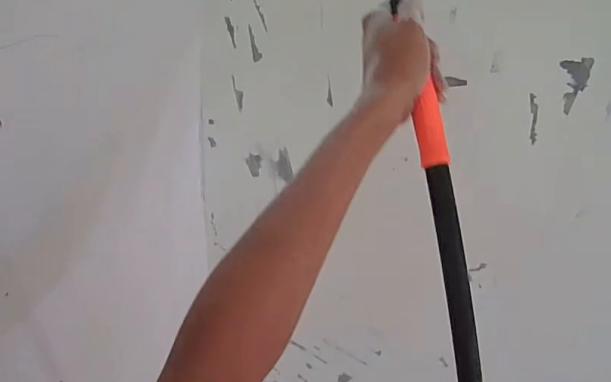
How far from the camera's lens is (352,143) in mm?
358

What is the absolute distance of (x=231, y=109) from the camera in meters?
0.669

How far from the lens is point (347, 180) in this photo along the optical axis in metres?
0.362

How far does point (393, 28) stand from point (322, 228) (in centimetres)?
18.1

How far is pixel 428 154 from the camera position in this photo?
39.2 cm

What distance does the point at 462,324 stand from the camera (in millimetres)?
361

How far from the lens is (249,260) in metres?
0.340

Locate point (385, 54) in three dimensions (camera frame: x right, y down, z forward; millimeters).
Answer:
(67, -116, 377)

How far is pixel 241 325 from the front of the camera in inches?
13.00

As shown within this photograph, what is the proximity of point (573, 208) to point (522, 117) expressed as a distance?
0.464ft

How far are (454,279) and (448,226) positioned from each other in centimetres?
4.6

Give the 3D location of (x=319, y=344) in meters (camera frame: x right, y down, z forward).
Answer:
(0.024, 0.300, 0.880)

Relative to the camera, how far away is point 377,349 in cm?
82.5

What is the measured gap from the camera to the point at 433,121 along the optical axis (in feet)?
1.283

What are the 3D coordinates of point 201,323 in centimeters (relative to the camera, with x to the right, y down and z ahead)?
(-7.8, 9.7, 32.9)
